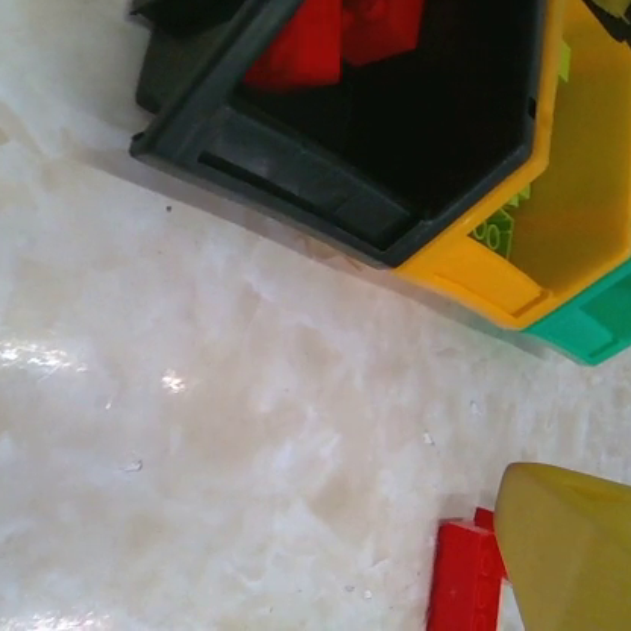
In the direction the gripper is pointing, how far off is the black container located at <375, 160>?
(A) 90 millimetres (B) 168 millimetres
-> B
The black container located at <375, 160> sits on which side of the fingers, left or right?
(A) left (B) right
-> B
